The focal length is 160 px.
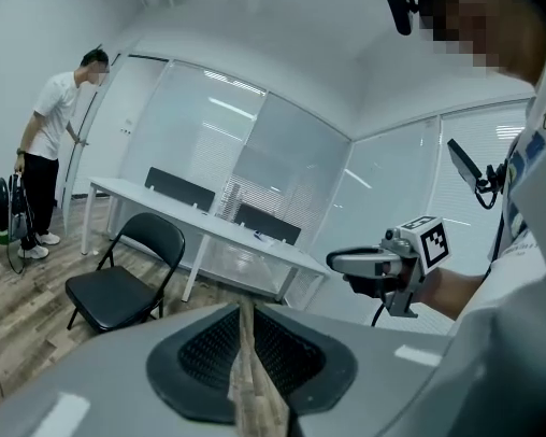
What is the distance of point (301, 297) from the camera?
1798 mm

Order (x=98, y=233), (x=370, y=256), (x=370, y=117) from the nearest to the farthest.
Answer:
(x=370, y=256) < (x=98, y=233) < (x=370, y=117)

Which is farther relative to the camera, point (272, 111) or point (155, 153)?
point (272, 111)

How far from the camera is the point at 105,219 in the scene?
136.4cm

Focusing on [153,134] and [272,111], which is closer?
[153,134]

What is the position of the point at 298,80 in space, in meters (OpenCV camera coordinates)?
(0.386, -1.770, 1.765)

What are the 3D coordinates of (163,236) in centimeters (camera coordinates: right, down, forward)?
(-58.0, 9.2, 74.1)

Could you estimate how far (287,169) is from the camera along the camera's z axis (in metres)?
1.874

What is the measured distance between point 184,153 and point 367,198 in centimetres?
194.5

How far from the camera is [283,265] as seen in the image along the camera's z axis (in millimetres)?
2073

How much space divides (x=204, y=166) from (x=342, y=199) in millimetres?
1607

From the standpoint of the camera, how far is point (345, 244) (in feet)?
5.148

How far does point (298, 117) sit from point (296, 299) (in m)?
2.200

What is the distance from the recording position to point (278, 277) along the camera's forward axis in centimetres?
208.5

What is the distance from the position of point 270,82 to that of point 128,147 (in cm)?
185.0

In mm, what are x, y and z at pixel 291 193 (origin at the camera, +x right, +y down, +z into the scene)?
(224, -299, 1927)

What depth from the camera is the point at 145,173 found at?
143.2 centimetres

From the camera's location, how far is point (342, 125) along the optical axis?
1999 millimetres

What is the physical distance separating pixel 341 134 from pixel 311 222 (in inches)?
48.81

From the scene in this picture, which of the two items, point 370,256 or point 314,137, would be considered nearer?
point 370,256

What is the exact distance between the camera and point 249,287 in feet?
6.405

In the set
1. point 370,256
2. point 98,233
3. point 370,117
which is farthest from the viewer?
point 370,117

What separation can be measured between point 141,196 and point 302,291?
1958 millimetres
